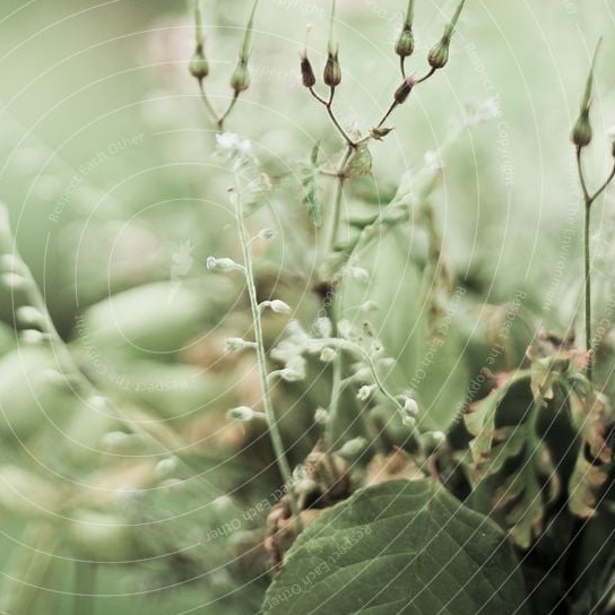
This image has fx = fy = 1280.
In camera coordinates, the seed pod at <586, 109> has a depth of 220 millimetres.
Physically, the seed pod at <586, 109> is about 19 millimetres in length.
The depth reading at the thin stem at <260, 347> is 219 millimetres.
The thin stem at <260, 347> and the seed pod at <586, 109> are 69 millimetres apart.
